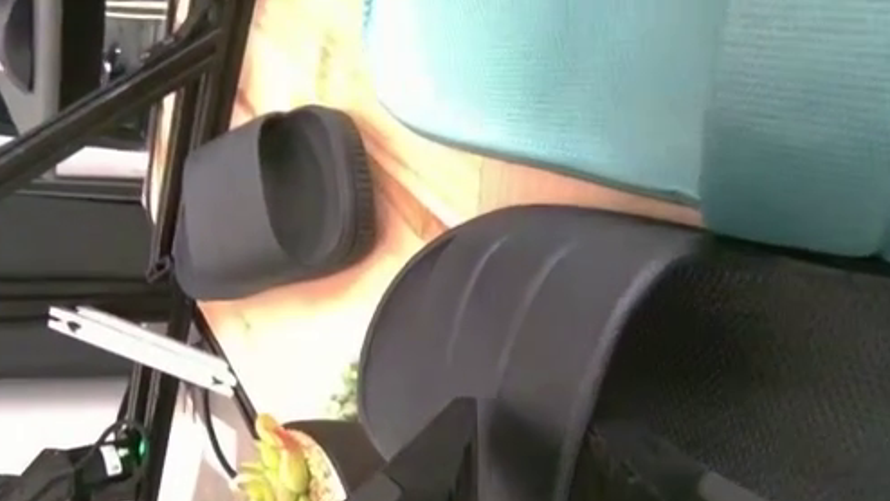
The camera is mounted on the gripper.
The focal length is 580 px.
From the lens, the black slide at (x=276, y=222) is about 31.5 cm away.
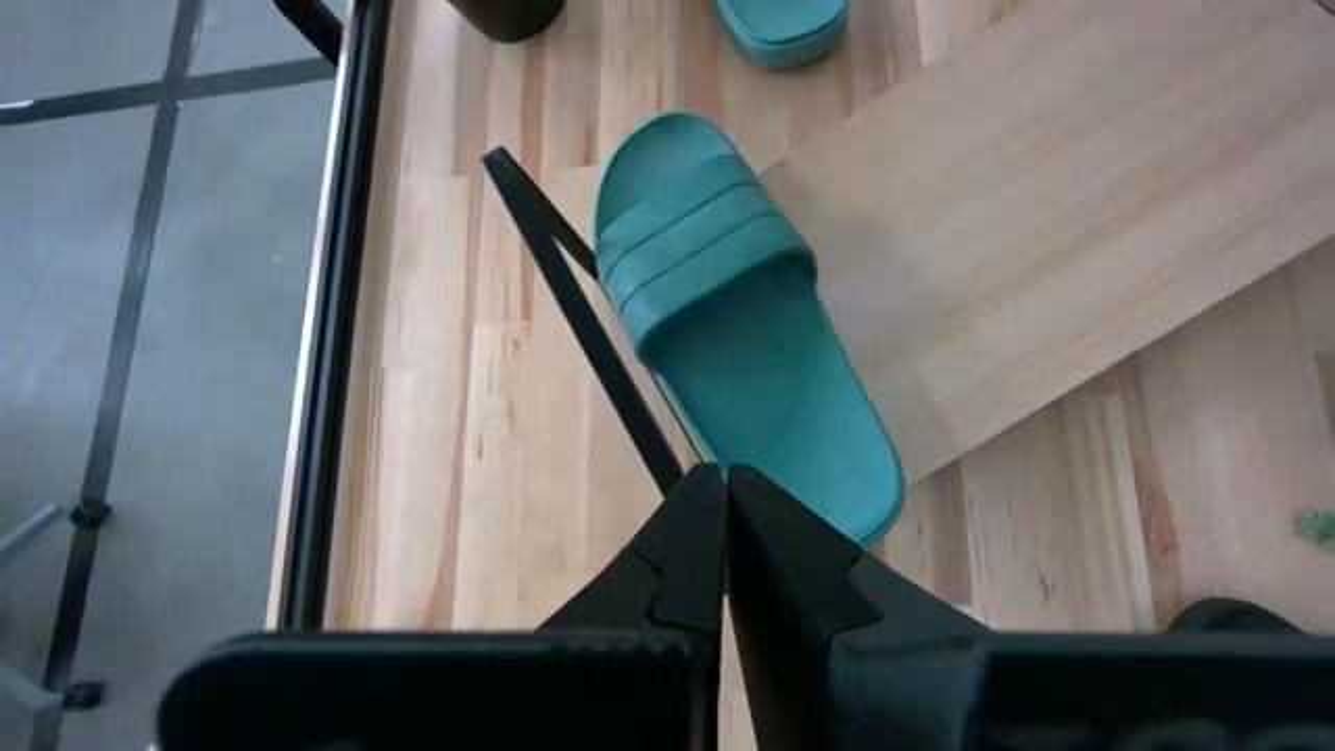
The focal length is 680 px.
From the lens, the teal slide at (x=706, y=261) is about 32.6 cm away.
